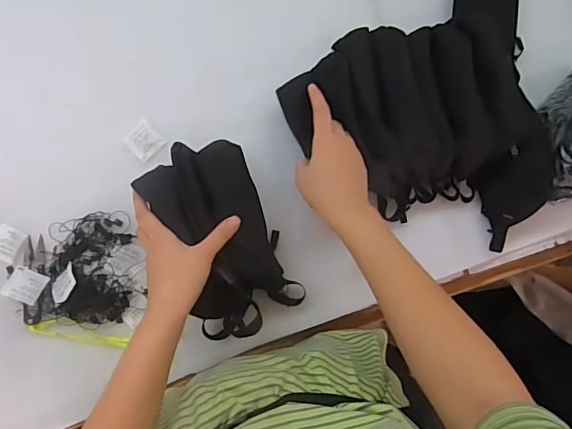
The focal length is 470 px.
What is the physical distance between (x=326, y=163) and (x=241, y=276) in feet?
0.502

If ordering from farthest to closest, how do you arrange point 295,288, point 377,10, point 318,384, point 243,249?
point 377,10, point 295,288, point 243,249, point 318,384

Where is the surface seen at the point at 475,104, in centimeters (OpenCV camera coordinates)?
(21.9, -12.8, 54.8)

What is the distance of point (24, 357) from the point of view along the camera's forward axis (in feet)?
1.739

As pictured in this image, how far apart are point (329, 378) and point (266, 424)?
0.334 feet

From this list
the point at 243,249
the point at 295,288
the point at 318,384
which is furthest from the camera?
the point at 295,288

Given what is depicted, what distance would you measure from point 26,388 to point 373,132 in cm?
48.4

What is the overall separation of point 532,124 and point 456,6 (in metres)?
0.187

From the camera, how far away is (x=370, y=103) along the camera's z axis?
1.791 ft

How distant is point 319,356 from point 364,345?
0.083 metres

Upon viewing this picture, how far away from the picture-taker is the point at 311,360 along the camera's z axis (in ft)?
1.479

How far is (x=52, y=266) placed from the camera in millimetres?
559

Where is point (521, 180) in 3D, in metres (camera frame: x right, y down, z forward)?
(0.301, -0.044, 0.605)

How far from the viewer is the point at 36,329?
0.540 meters

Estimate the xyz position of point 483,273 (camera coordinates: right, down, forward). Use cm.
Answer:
(26.1, 7.8, 62.5)

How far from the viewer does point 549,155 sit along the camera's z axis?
594 mm

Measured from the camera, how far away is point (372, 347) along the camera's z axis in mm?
516

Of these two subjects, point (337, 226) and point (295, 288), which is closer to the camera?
point (337, 226)

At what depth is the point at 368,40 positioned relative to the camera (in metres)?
0.561

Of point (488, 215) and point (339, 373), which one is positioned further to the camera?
point (488, 215)

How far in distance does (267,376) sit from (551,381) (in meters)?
0.986

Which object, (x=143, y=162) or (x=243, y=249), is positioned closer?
(x=243, y=249)

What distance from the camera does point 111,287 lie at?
1.809 feet
